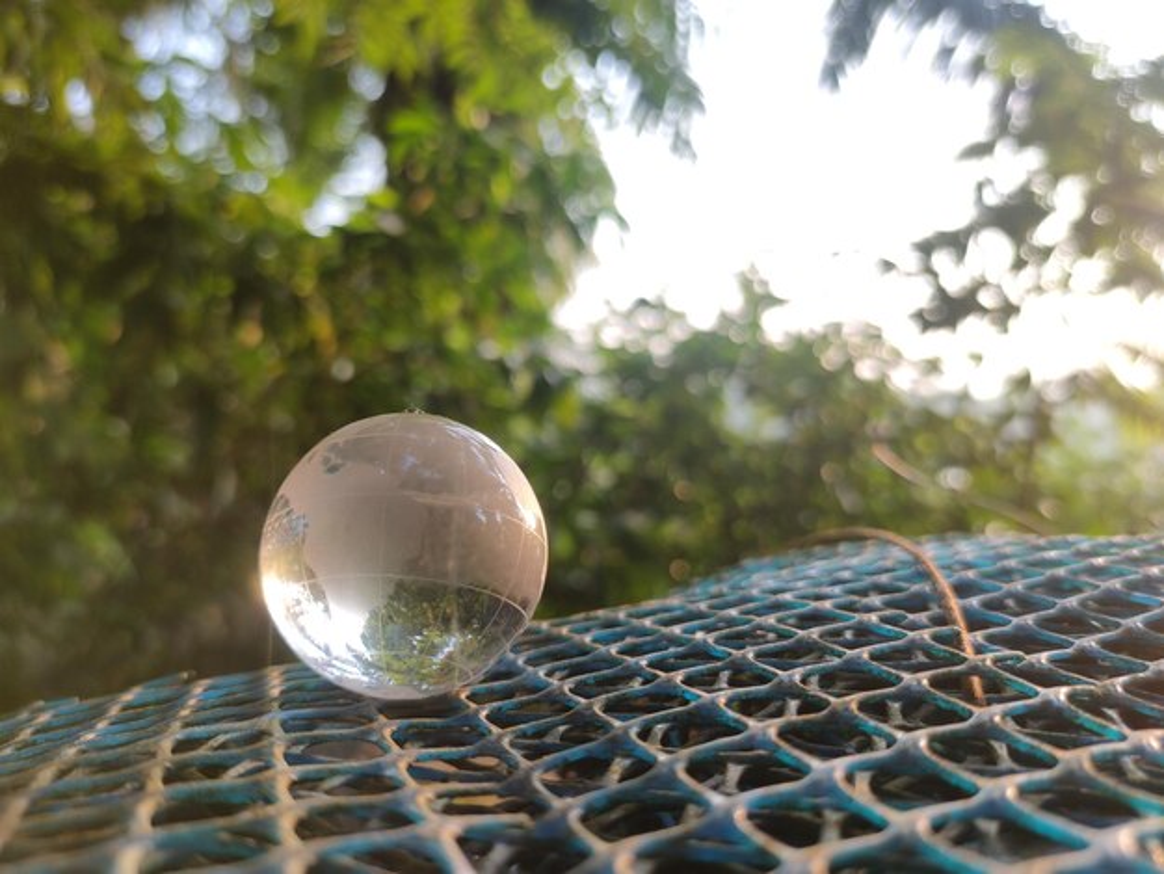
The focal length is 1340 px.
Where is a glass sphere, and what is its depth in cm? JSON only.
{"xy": [404, 555], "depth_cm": 18.4}
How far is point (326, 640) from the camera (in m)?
0.186
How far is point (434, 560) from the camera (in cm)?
18.5
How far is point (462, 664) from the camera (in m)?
0.187
